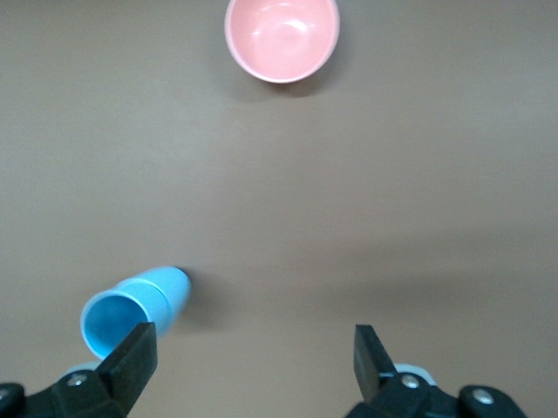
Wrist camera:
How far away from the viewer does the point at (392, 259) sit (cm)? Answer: 48.6 cm
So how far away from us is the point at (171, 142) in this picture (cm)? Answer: 48.3 cm
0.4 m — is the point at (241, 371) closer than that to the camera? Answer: no
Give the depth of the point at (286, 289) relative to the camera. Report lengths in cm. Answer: 49.8 cm
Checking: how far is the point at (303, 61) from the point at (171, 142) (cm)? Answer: 21.5 cm
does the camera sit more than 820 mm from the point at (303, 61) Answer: no
